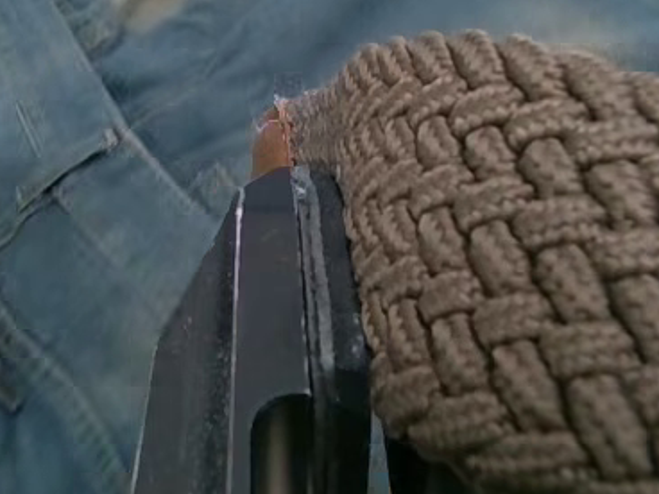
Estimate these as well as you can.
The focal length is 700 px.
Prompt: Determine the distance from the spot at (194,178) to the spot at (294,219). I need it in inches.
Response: 9.1 inches

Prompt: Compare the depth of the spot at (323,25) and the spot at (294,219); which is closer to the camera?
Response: the spot at (294,219)

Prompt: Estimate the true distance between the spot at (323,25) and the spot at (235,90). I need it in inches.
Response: 2.1 inches

